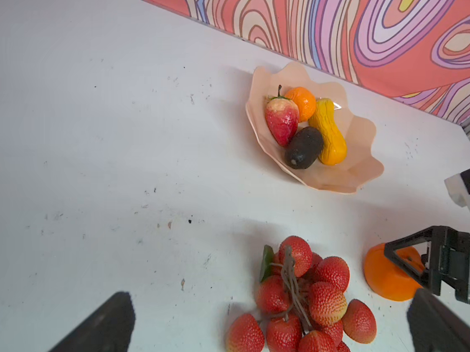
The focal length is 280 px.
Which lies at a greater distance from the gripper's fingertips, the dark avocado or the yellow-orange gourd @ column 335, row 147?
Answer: The yellow-orange gourd
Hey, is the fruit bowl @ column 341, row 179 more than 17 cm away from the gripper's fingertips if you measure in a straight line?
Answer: Yes
